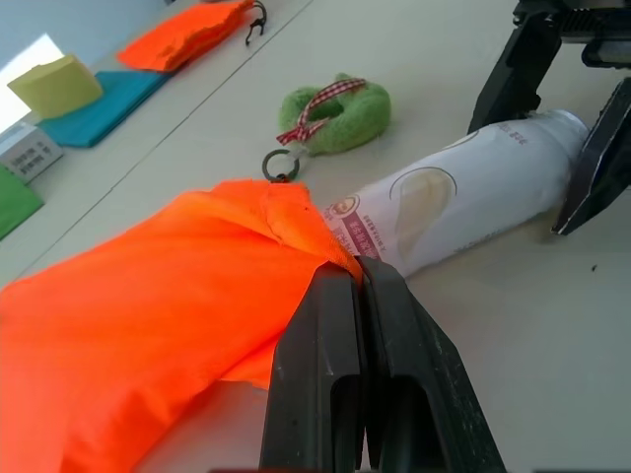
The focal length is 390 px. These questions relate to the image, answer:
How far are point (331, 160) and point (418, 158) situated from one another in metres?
0.05

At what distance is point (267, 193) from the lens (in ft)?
0.45

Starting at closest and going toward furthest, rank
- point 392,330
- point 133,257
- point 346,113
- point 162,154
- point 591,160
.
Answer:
point 392,330, point 591,160, point 133,257, point 346,113, point 162,154

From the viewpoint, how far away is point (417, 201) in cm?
15.0

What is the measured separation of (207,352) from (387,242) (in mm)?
79

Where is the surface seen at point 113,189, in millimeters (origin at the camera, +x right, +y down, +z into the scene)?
(-158, -39, 305)

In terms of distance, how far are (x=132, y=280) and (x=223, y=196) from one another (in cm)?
5.4

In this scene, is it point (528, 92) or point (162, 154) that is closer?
point (528, 92)

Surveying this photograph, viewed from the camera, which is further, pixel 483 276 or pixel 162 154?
pixel 162 154

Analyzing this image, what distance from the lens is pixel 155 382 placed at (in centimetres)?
14.6

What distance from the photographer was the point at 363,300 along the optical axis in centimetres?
8.1

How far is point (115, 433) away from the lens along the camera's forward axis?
0.476 feet

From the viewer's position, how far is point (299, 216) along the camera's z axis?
0.12 metres

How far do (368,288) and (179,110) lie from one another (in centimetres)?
33.8

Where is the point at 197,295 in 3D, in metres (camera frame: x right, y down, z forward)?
(-0.045, 0.022, 0.149)

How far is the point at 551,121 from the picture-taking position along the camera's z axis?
157 mm

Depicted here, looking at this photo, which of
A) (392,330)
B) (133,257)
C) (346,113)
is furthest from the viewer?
(346,113)

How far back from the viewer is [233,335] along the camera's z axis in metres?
0.14

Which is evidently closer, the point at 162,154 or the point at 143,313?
the point at 143,313

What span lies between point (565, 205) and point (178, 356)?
157mm

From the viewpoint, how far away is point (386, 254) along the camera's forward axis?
14.9cm

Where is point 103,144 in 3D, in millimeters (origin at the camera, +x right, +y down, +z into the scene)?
(-207, -93, 377)

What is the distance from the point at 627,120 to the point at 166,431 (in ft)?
0.67
